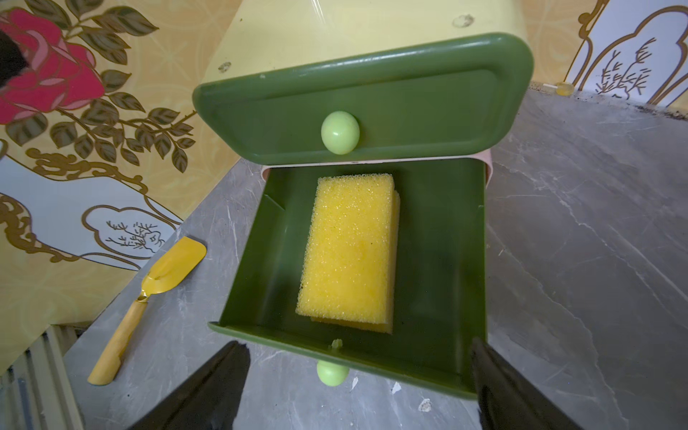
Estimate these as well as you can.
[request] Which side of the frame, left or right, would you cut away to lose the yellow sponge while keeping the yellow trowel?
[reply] Right
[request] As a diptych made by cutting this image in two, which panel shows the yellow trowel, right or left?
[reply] Left
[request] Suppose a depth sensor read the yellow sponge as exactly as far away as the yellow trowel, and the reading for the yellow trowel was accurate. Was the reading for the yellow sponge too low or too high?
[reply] Too high
